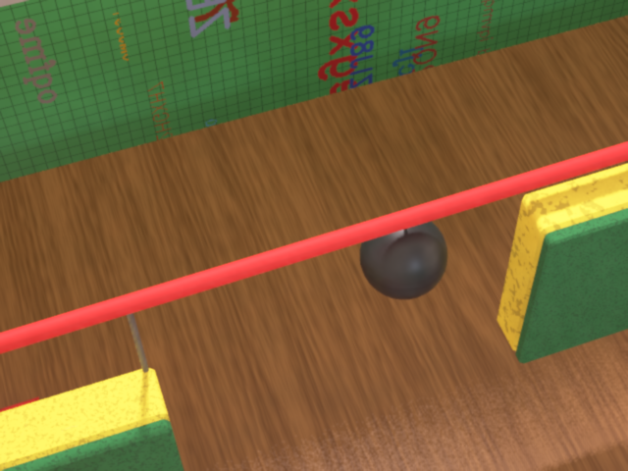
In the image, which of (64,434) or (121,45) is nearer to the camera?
(64,434)

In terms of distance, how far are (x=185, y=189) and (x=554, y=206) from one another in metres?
0.291

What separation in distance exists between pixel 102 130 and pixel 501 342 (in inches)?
12.17

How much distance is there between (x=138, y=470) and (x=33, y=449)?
0.145 ft

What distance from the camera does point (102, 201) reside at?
2.209 ft

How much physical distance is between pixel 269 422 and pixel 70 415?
16.8 centimetres

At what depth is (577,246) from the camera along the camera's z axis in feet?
1.448

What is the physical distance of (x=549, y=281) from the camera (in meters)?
0.456

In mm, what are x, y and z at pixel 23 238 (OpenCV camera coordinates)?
(-171, 2, 658)

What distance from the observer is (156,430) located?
43.1 centimetres

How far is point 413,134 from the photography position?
0.700 m

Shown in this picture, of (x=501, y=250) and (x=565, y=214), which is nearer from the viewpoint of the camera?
(x=565, y=214)

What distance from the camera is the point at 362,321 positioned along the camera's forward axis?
0.621 metres

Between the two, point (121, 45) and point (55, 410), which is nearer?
point (55, 410)

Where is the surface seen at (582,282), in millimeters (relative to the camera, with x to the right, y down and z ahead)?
(112, 19, 467)

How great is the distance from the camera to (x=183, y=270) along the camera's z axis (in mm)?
643

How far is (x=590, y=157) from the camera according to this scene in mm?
440
